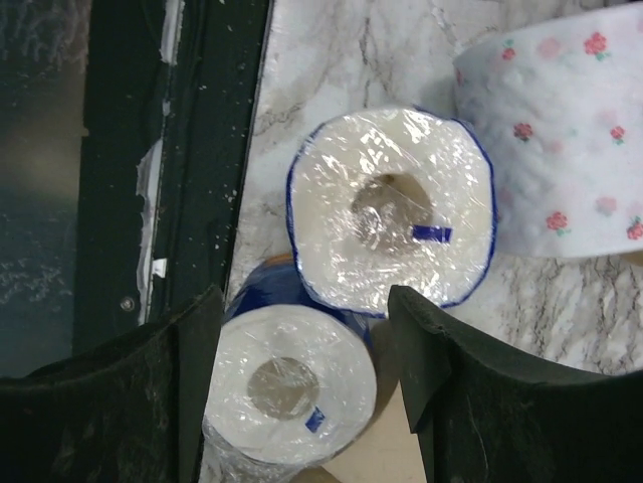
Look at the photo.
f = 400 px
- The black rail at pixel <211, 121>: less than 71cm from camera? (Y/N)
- Y
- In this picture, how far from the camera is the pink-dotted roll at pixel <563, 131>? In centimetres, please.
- 18.8cm
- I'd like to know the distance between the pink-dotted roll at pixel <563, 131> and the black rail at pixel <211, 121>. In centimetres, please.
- 22.8cm
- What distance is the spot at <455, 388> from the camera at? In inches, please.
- 3.1in
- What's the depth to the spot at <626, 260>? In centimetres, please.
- 30.1cm
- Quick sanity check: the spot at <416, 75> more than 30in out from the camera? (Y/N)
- N
